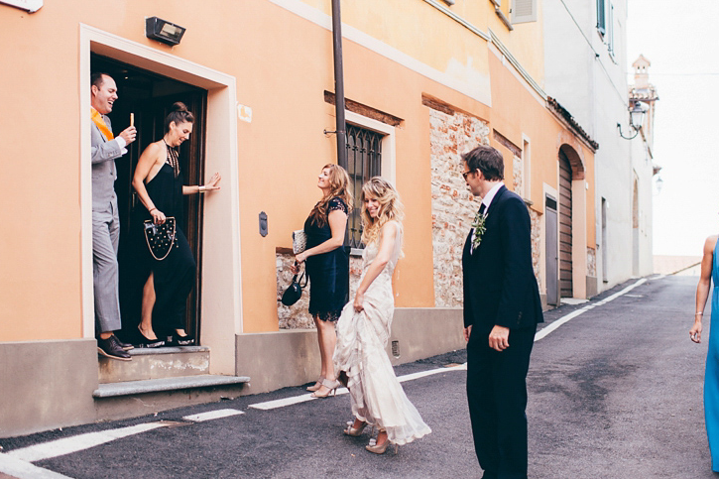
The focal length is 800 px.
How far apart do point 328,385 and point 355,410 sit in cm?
179

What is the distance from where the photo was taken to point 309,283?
788 centimetres

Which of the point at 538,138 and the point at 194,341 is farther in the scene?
the point at 538,138

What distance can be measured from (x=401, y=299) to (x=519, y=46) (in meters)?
7.54

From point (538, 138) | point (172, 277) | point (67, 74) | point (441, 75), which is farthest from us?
point (538, 138)

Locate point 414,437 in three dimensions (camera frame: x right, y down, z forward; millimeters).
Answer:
(349, 1267, 5086)

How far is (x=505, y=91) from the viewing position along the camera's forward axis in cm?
1376

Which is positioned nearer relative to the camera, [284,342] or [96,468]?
[96,468]

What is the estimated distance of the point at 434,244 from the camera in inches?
423

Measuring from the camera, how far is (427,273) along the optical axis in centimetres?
1053

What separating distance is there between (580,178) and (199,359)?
1629 centimetres

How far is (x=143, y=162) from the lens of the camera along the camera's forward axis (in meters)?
6.63

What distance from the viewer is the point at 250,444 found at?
5.16m

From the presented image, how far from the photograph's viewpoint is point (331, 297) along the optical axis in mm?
7082

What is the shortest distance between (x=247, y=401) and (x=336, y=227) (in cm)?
164

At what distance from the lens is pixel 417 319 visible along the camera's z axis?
10.1 metres

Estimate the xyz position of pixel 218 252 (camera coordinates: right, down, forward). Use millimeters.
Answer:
(-1252, 115, 7107)

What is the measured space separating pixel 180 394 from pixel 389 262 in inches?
82.2

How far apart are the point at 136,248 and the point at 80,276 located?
1.49 meters

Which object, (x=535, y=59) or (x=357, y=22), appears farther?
(x=535, y=59)

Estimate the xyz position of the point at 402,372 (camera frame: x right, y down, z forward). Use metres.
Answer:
(0.47, 1.46, 8.72)

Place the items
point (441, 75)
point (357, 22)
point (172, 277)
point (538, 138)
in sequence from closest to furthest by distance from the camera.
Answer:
point (172, 277)
point (357, 22)
point (441, 75)
point (538, 138)

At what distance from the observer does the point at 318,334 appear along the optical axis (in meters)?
7.12
